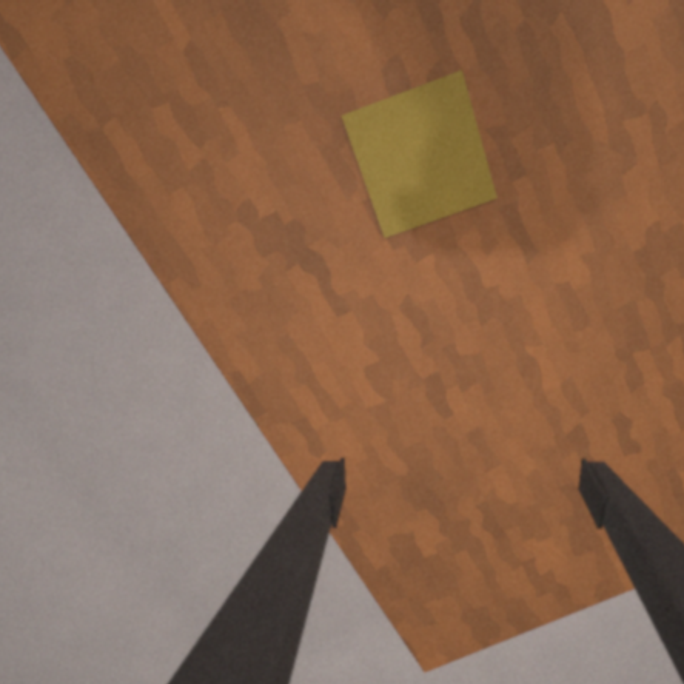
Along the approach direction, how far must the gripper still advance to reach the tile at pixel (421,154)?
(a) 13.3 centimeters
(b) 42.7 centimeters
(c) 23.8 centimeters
c

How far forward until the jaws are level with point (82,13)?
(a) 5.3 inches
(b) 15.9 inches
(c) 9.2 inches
c

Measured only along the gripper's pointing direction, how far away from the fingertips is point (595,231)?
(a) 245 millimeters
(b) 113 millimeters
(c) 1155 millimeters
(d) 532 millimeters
a

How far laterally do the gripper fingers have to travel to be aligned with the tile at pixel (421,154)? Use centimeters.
Left 1.2 centimeters.

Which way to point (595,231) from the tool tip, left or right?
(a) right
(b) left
a

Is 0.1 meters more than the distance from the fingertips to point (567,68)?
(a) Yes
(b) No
b

